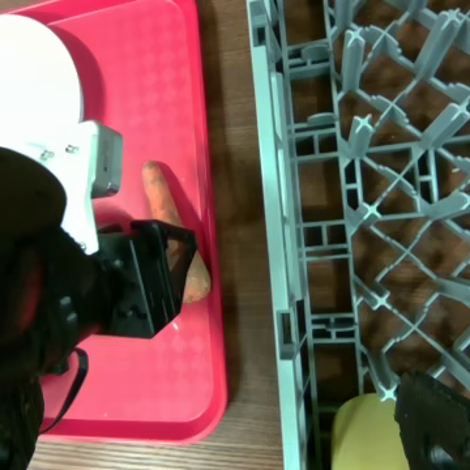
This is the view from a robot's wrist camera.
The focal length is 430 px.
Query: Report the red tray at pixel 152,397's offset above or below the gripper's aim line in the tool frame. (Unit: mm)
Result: 215 millimeters down
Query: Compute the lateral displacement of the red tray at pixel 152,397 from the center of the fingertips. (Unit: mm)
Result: 61 millimeters to the left
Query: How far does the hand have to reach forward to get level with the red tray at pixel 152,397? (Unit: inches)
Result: 8.2 inches
